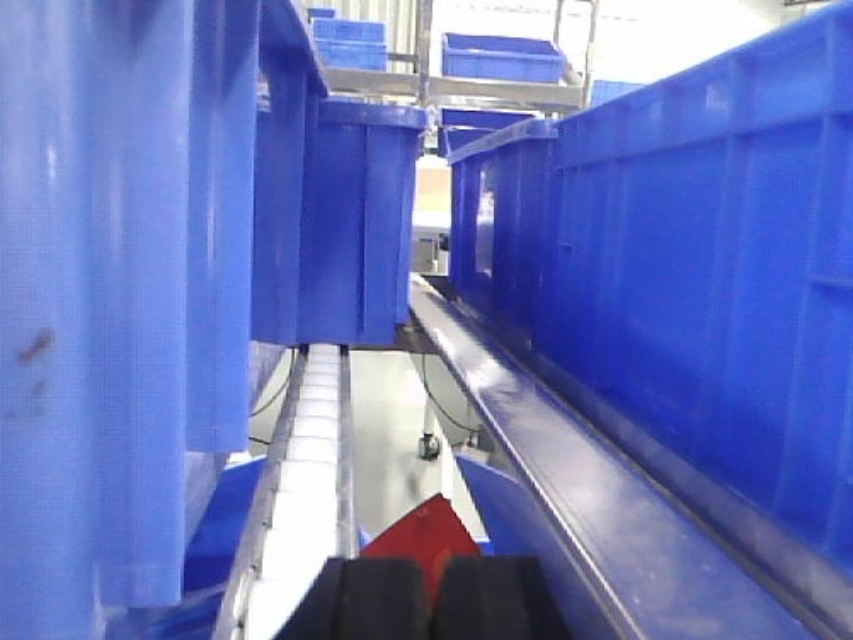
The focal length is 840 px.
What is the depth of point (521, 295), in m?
0.635
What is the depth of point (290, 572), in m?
0.261
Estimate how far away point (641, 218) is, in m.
0.424
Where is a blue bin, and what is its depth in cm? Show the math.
Location: (360, 179)
Edges: (346, 342), (370, 105)
Apparent span = √((370 - 346)² + (342 - 105)²) = 238 px
Actual span ≈ 17.8 cm
Depth = focal length × actual span / apparent span = 840 × 17.8 / 238 = 62.8 cm
